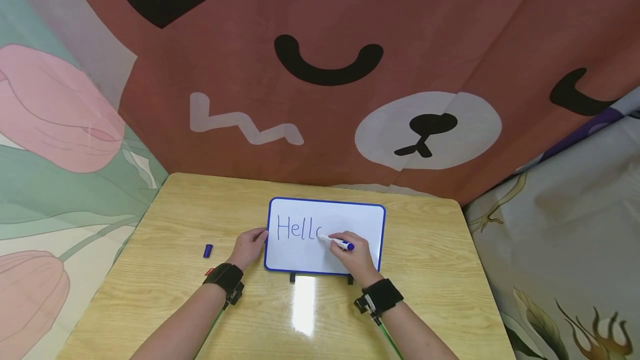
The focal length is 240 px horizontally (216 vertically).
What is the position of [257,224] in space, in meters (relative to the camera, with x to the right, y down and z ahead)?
(-0.185, 0.150, 0.721)

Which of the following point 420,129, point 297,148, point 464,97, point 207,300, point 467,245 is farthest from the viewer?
point 467,245

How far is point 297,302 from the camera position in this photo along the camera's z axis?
232.9cm

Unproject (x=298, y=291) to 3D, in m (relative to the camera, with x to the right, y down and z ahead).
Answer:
(-0.201, 1.274, 2.428)

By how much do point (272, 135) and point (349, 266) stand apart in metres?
0.385

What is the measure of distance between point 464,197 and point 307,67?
69.9 centimetres

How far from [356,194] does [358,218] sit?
22.7cm

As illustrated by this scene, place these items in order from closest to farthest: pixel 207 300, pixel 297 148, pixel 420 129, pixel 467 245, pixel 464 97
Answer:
pixel 207 300 → pixel 464 97 → pixel 420 129 → pixel 297 148 → pixel 467 245

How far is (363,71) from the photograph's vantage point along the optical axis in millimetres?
433

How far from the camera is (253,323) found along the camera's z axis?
55.3 centimetres

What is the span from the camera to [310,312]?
85.57 inches

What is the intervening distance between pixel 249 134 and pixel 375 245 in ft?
1.481

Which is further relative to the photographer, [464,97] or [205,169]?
[205,169]

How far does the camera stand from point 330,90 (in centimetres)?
47.4

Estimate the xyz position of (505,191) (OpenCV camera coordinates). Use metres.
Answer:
(0.553, 0.035, 0.697)

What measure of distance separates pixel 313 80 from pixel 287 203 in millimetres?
324

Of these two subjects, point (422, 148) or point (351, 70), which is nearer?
point (351, 70)

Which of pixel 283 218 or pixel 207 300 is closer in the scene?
pixel 207 300

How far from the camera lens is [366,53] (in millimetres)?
404

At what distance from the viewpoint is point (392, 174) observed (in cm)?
72.5

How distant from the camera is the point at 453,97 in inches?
18.53

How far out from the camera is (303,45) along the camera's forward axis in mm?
392

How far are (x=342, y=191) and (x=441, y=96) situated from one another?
0.455 meters
